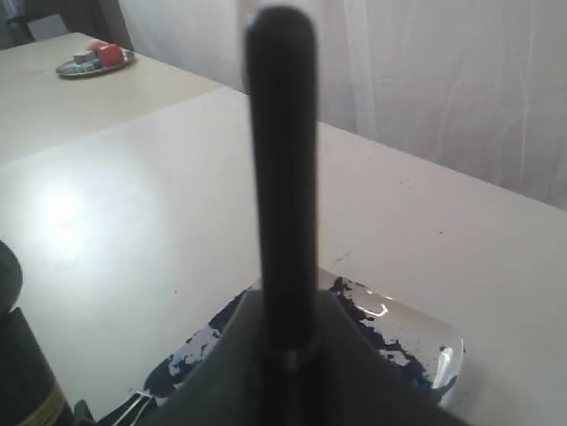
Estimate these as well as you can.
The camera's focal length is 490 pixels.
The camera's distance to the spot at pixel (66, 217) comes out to 801 mm.
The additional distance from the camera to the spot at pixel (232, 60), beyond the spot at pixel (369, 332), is 802 mm.
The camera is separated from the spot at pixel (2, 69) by 1838 mm.
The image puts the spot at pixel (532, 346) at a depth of 470 mm.
